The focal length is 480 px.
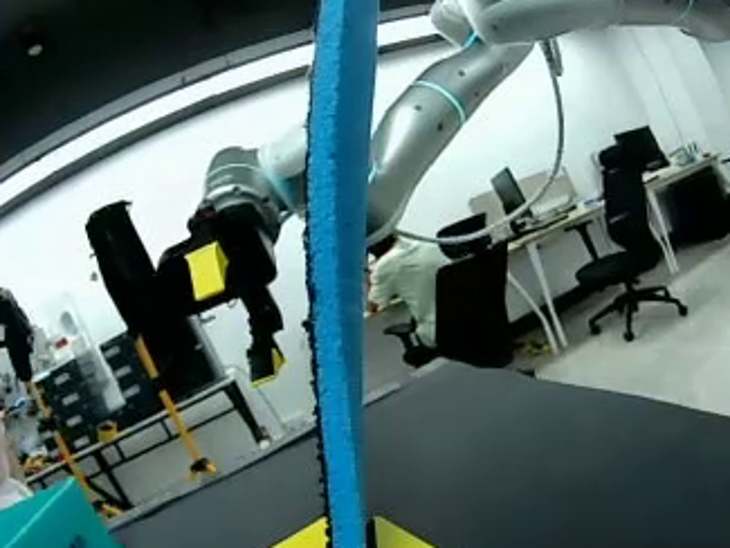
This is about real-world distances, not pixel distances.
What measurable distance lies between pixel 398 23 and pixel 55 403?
3.415 meters

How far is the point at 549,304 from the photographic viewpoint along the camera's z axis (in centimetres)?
305.2

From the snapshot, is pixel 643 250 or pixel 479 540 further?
pixel 643 250

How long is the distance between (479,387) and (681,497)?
0.459m

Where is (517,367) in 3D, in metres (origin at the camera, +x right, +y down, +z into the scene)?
(1.004, 0.591, 2.954)

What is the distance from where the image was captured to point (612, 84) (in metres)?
4.063

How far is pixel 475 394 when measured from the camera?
2.355ft

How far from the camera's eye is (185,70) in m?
2.784

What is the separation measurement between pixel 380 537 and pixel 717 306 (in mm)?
3088

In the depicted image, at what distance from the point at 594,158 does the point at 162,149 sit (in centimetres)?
356.0

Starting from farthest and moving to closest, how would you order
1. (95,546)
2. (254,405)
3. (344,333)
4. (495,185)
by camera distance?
1. (495,185)
2. (254,405)
3. (95,546)
4. (344,333)

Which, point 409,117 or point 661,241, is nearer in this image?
point 409,117

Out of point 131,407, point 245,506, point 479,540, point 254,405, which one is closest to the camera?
point 479,540

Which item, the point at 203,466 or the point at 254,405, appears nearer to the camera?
the point at 203,466

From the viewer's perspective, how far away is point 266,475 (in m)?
0.736

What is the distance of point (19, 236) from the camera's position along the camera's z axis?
9.088 feet

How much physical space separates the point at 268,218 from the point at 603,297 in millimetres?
3648

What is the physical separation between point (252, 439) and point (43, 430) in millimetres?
1401

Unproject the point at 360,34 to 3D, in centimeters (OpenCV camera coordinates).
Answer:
(-0.1, -4.2, 7.5)

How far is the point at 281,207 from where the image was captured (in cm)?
54.8

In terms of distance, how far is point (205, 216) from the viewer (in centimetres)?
36.4

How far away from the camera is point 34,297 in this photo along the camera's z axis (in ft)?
9.021

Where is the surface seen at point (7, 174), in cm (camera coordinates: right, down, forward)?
(-228.0, -74.0, 239.0)
